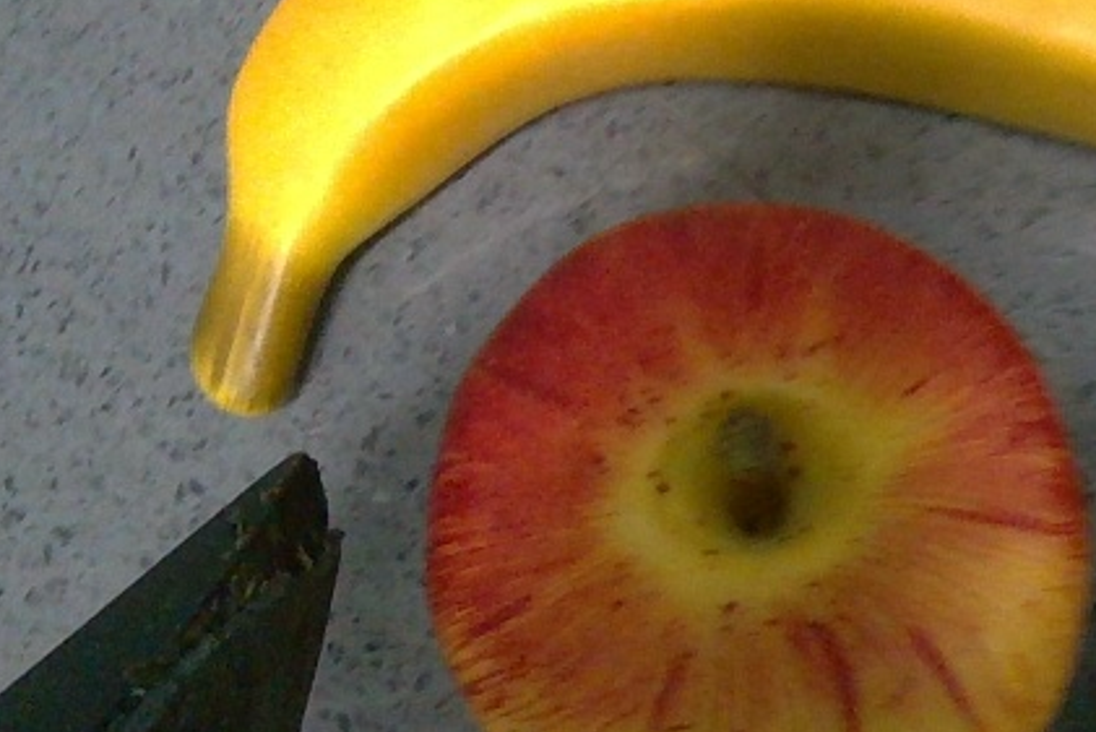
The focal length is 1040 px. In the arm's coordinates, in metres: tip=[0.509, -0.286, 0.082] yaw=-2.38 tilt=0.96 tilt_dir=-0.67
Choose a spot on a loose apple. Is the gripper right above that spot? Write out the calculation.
Loose apple: pixel (756, 519)
Spot straight below the gripper: (736, 465)
Gap right in the picture ≈ 0.002 m
Gap up in the picture ≈ -0.006 m
Picture right, in the arm's axes = (cos(yaw), sin(yaw)) = (cos(-2.38), sin(-2.38)) = (-0.724, -0.690)
Picture up, in the arm's axes = (-sin(yaw), cos(yaw)) = (0.690, -0.724)
Move = gap right × picture right + gap up × picture up = 0.002 × (-0.724, -0.690) + (-0.006) × (0.690, -0.724) = (-0.006, 0.003) m
Goal = tip + move = (0.509, -0.286) + (-0.006, 0.003) = (0.503, -0.283) m
Distance to move = √((-0.006)² + 0.003²) = 0.007 m
Lined up (within 0.02 m)? 0.007 < 0.02, so yes
